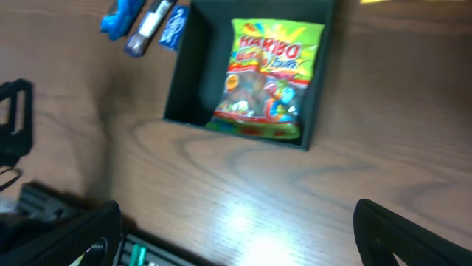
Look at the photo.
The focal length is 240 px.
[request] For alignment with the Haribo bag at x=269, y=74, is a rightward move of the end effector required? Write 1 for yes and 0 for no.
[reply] 1
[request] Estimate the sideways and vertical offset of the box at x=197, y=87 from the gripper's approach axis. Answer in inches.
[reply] The gripper should go 2.5 inches to the left and 1.2 inches down.
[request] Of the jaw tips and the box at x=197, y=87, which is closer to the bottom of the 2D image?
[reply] The jaw tips are nearer the bottom of the 2D image than the box at x=197, y=87.
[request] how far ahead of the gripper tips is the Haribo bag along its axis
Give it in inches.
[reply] The Haribo bag is 11.2 inches ahead.
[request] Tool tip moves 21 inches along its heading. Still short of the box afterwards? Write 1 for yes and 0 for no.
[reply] 0
